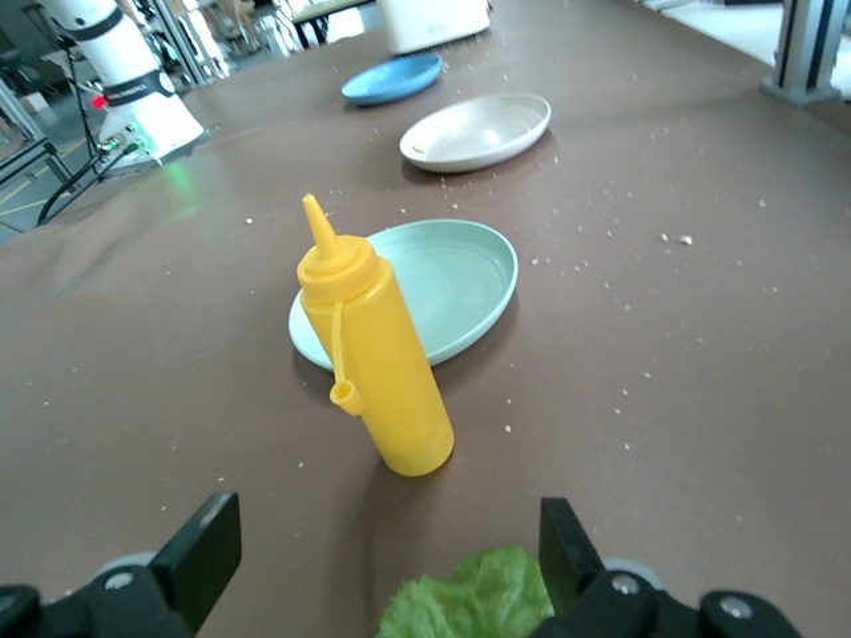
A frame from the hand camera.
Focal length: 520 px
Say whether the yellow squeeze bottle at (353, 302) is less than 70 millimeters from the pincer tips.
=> No.
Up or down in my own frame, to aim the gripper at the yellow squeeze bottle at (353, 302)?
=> Up.
